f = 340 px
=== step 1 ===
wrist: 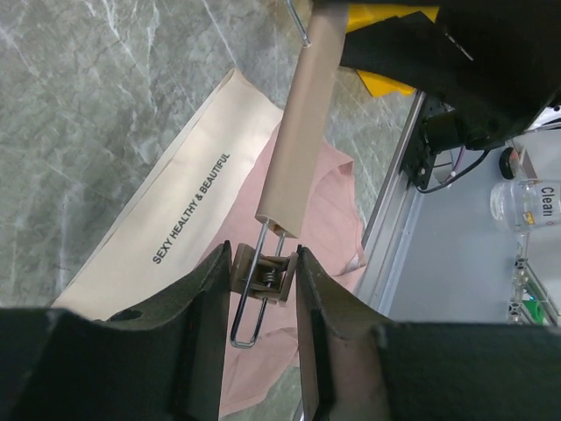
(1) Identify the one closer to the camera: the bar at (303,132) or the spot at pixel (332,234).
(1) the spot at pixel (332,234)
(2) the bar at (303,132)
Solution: 2
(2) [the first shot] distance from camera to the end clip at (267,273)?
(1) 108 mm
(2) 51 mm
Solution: 1
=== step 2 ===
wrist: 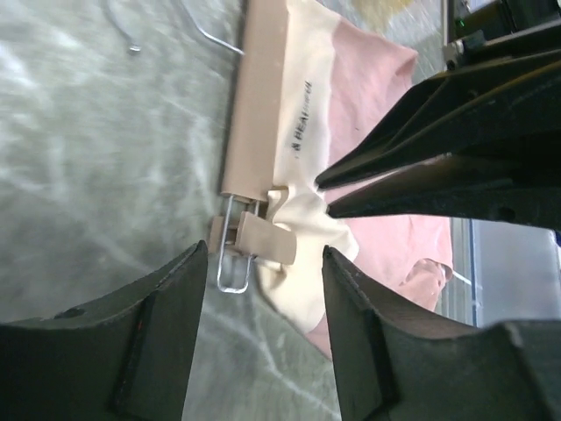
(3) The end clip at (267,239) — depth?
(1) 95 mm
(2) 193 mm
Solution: 2
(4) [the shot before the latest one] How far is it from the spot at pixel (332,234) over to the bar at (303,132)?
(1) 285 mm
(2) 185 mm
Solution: 1
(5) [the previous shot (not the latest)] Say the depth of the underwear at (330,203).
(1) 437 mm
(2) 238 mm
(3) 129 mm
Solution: 1
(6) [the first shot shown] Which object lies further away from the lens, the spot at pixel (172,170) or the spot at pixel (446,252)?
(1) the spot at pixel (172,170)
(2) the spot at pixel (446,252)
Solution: 2
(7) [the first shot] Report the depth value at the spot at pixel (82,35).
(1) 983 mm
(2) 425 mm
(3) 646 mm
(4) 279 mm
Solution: 4
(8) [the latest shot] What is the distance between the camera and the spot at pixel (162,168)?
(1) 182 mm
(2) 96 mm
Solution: 1
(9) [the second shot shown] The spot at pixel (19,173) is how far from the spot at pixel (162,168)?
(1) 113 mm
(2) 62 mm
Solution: 2
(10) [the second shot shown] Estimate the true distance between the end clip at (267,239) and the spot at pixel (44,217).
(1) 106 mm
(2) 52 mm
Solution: 1
